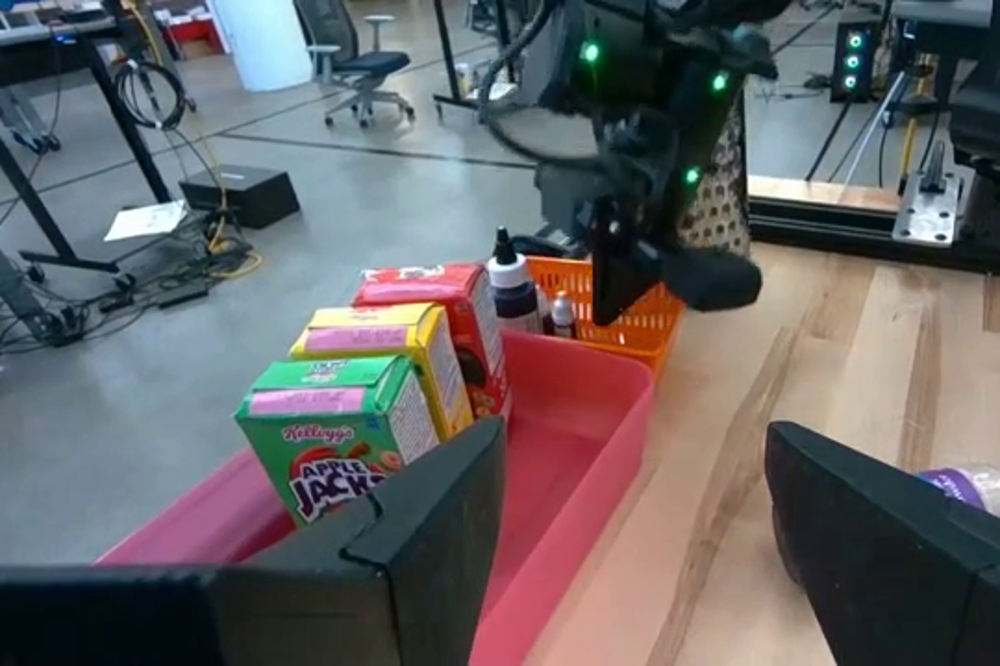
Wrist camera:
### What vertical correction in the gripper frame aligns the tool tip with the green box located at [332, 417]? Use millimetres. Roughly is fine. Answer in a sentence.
The TCP, moving up or down in the gripper's frame to center on the green box located at [332, 417], needs to go 68 mm down.

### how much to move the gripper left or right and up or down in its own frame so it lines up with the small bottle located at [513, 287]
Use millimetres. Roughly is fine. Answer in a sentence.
You'd move 60 mm to the left and 56 mm down.

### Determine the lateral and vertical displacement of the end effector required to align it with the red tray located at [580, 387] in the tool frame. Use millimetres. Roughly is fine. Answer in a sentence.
In the gripper's frame, pointing the fingers straight at the red tray located at [580, 387] calls for a shift of 13 mm to the left and 111 mm down.

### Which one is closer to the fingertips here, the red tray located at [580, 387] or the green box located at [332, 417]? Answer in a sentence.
The green box is closer.

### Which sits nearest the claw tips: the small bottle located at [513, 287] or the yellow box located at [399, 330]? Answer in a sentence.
My pick is the yellow box.

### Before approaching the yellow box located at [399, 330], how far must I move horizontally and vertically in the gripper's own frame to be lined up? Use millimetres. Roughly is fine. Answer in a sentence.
The sideways and vertical offset from the gripper's axis to the yellow box located at [399, 330] is 104 mm to the left and 45 mm down.

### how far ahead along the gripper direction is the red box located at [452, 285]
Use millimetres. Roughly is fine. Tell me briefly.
Close to 238 mm.

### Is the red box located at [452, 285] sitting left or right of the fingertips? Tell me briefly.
Left, I think.

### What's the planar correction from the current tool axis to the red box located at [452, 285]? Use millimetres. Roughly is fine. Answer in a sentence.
The in-plane displacement from the gripper axis to the red box located at [452, 285] amounts to 86 mm to the left and 34 mm down.

